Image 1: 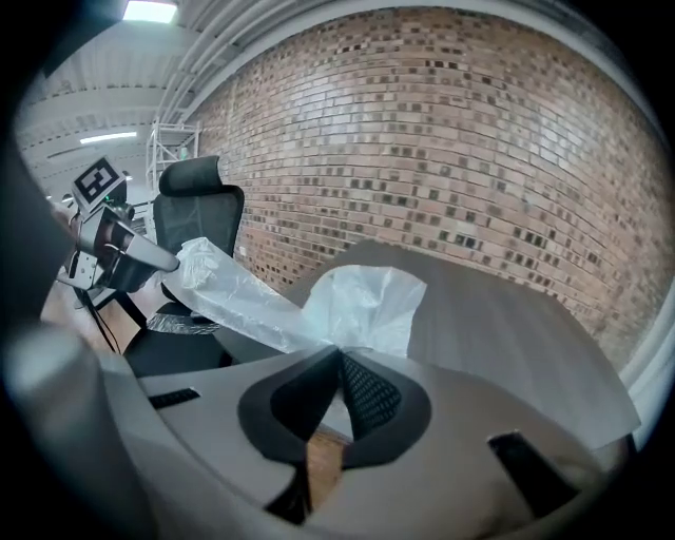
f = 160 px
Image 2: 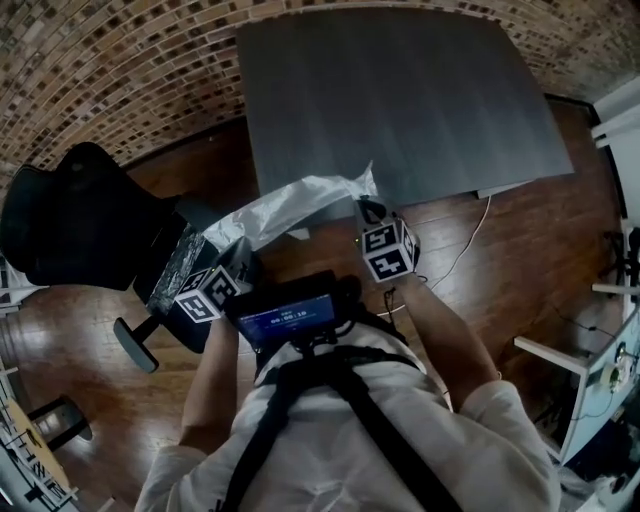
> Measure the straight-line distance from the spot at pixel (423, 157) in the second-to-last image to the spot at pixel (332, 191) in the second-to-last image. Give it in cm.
roughly 50.9 cm
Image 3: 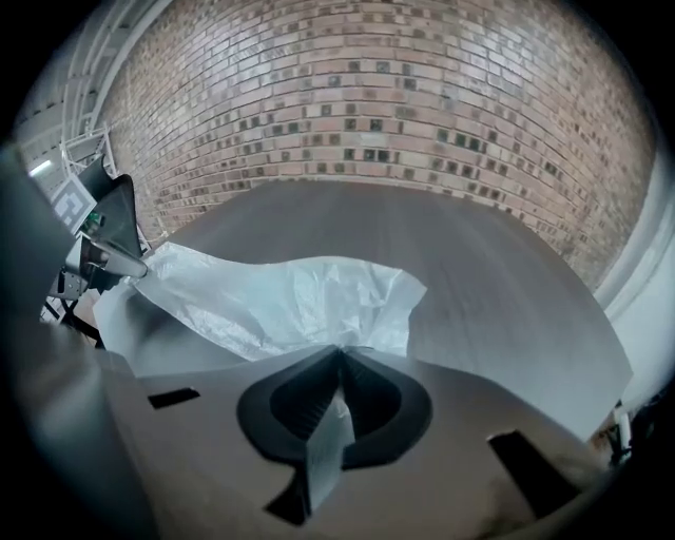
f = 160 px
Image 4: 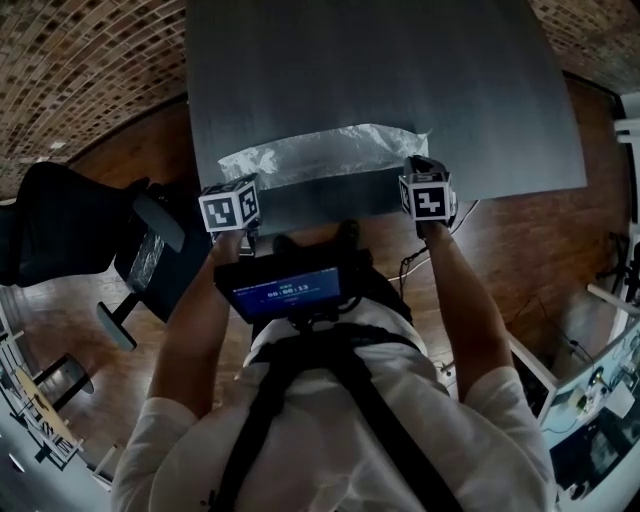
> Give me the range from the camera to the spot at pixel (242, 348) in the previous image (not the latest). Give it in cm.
roughly 13.0 cm
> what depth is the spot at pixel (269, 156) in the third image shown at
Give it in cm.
roughly 61.8 cm
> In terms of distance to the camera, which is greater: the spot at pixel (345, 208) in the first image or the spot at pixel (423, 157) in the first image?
the spot at pixel (345, 208) in the first image
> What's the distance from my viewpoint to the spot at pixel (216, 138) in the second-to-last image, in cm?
roughly 57.2 cm
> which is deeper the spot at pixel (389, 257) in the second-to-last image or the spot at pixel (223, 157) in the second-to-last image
the spot at pixel (223, 157) in the second-to-last image
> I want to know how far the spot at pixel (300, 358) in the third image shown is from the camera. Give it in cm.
roughly 7.8 cm
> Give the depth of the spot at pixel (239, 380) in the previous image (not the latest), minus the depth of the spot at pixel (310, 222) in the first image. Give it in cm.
-95.1 cm
